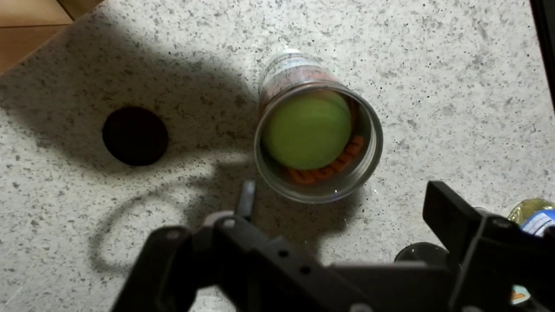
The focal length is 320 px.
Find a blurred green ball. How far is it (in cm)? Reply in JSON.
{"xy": [308, 130], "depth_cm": 20.0}
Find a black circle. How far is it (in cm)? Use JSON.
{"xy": [135, 136], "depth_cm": 39.7}
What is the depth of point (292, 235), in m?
0.48
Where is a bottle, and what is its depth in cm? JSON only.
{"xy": [540, 222], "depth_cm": 45.2}
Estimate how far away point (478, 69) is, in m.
0.40
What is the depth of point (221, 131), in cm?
41.1
